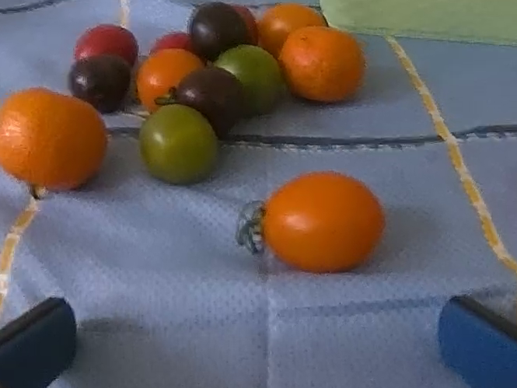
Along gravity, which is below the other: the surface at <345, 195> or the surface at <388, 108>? It's the surface at <388, 108>.
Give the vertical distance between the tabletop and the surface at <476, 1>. Its height is 1.0 inches.
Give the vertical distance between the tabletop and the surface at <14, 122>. Its height is 1.2 inches.
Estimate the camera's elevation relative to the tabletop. The camera is at 4.8 inches.
